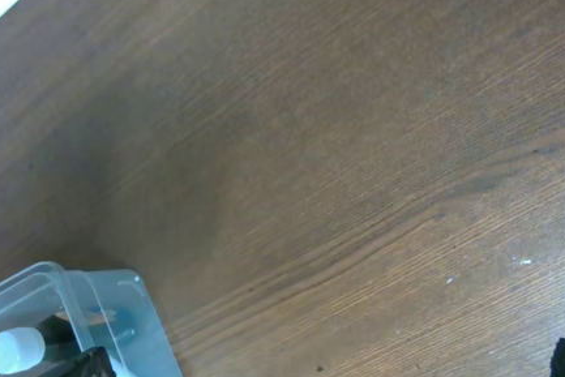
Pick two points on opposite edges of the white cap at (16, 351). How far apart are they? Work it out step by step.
Real size ≈ 3.0 cm
Edges: (16, 328), (16, 372)
Size in the image = 372 - 328 = 44 px
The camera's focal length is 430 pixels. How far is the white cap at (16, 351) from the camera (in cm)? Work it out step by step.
Distance = focal length * real size / size in the image = 430 * 3.0 / 44 = 29.3 cm
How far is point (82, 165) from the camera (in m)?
0.420
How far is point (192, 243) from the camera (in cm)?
38.5
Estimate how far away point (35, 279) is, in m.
0.306
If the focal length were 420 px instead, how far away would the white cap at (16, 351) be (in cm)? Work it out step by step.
Distance = focal length * real size / size in the image = 420 * 3.0 / 44 = 28.6 cm
